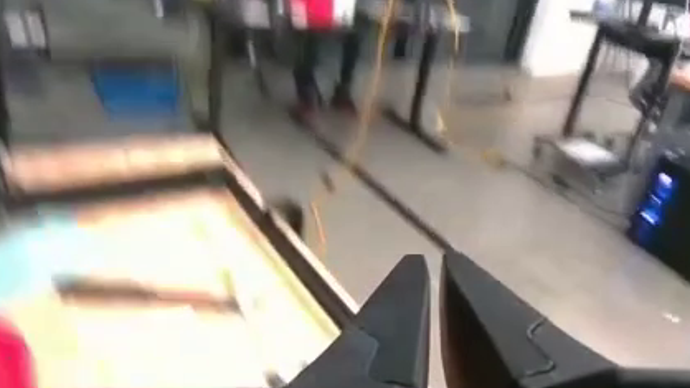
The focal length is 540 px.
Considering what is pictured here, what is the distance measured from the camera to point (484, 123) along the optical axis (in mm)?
4033

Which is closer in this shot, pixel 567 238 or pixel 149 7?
pixel 149 7

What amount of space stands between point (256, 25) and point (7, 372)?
195.4 cm

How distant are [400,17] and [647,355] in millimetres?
1987

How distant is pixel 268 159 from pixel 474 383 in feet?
9.704

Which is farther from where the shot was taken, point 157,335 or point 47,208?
point 47,208

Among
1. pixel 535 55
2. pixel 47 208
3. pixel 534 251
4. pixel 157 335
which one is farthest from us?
pixel 535 55

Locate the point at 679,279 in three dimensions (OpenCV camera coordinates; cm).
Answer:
(164.0, 42.2, 252.8)

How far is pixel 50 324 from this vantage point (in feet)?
1.916

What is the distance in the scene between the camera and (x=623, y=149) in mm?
3719

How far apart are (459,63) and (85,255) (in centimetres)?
448.5

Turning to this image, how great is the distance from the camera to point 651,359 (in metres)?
1.986

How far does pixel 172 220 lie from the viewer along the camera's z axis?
0.785 meters

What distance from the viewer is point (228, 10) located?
2312mm

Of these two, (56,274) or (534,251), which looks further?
(534,251)

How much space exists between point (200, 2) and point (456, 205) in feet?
5.367

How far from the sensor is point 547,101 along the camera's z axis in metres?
4.822

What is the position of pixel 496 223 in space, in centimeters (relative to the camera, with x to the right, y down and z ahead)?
(78.8, 15.3, 275.1)

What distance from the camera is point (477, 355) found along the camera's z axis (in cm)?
7.2

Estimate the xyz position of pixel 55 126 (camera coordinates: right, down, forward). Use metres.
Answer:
(-1.461, -0.344, 2.792)

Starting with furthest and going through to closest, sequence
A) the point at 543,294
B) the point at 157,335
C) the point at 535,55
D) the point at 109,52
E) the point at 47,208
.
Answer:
the point at 535,55, the point at 543,294, the point at 109,52, the point at 47,208, the point at 157,335

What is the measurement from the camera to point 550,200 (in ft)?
10.163

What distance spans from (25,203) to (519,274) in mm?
2049
